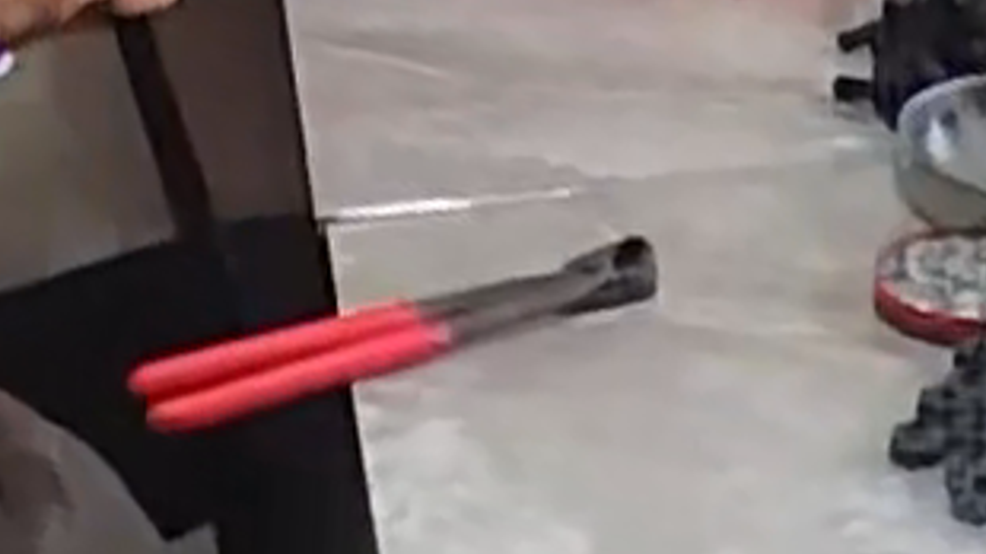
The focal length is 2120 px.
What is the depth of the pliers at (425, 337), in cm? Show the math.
Edges: (139, 404), (658, 270)
Actual size across the view ≈ 20.0 cm
Size in pixels = sqrt((658 - 139)^2 + (404 - 270)^2) = 536 px
Distance = focal length * actual size / size in pixels = 2120 * 20.0 / 536 = 79.1 cm
